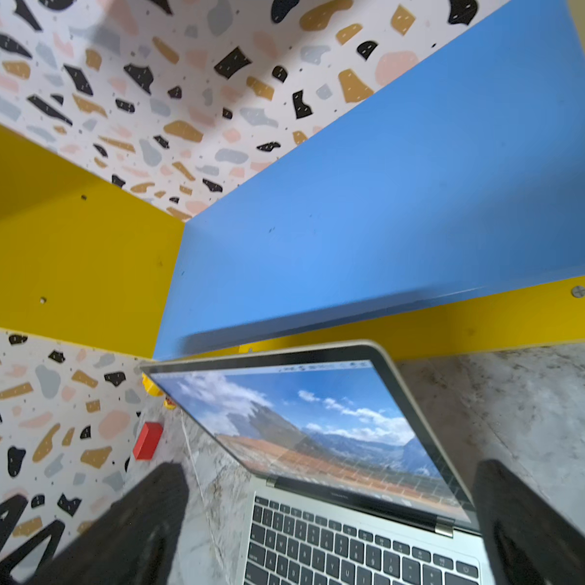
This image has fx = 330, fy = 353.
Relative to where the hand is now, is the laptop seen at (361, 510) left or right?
Right!
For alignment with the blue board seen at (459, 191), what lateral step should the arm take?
It's 8.2 centimetres to the right.
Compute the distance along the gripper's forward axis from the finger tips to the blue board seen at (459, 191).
Approx. 15.6 centimetres.
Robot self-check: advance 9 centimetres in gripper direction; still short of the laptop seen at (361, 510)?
Yes.
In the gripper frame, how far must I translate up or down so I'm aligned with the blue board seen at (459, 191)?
4.6 centimetres up in the wrist view.
